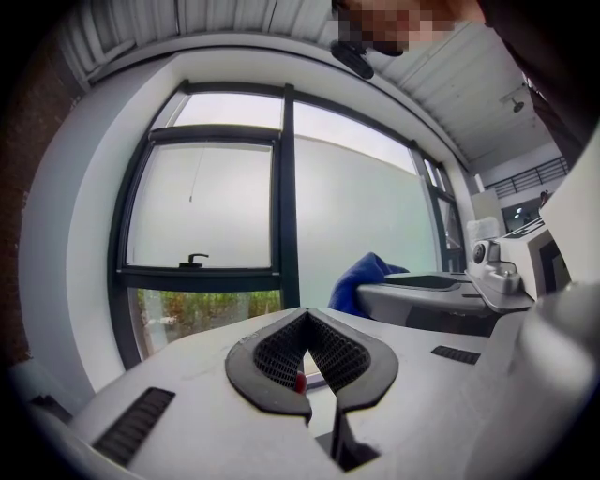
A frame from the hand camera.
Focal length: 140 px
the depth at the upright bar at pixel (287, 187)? The upright bar at pixel (287, 187) sits about 693 mm away.
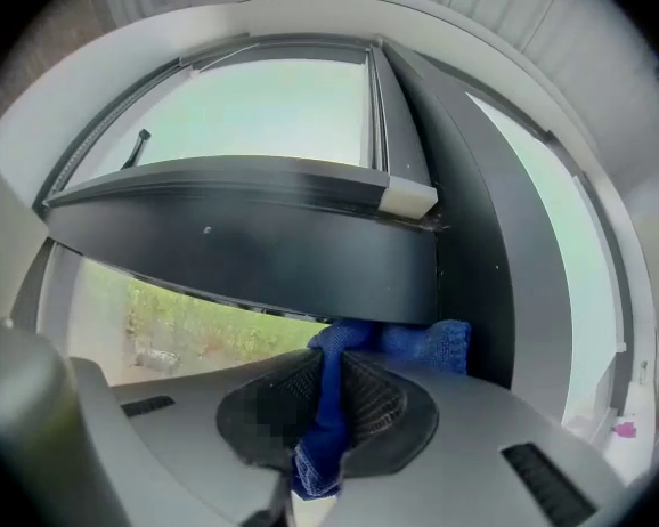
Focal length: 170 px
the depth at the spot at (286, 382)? The spot at (286, 382) sits about 67 mm away.
